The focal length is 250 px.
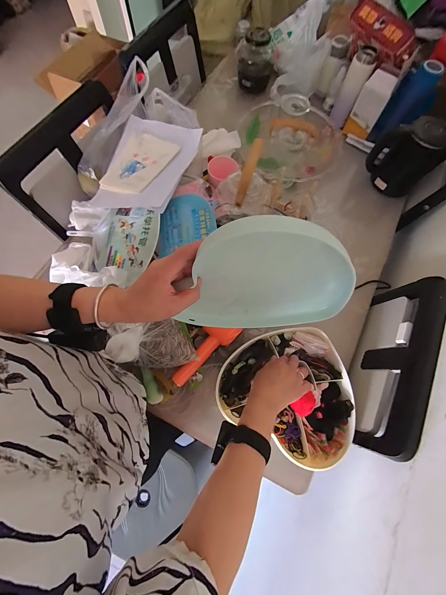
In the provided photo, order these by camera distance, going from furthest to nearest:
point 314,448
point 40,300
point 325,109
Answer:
1. point 325,109
2. point 314,448
3. point 40,300

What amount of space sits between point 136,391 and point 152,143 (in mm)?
627

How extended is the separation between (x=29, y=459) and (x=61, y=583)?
0.088 metres

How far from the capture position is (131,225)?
0.615m

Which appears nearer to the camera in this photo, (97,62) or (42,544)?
(42,544)

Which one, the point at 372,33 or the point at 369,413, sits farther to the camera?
the point at 372,33

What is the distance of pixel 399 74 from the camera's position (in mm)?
737

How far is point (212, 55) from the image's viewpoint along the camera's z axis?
123.9 cm

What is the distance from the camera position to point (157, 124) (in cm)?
72.0

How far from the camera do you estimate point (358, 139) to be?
89.2 centimetres

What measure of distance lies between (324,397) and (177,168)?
2.082 feet

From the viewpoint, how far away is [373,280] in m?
0.674

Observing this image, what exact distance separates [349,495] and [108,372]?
1.863ft

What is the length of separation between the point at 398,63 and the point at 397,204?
1.222 ft

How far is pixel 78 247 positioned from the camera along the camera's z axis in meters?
0.649

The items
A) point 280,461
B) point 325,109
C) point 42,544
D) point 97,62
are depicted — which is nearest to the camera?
point 42,544

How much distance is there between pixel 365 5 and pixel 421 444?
1.122 metres

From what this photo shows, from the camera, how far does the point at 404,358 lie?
0.495 m

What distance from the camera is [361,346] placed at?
0.609 metres

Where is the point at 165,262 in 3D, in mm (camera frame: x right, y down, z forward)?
(-63, -37, 286)

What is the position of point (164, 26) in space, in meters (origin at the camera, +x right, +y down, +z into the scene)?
(-0.192, -0.891, 0.892)

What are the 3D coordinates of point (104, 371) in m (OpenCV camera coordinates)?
(-0.185, 0.117, 0.394)

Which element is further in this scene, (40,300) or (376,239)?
(376,239)
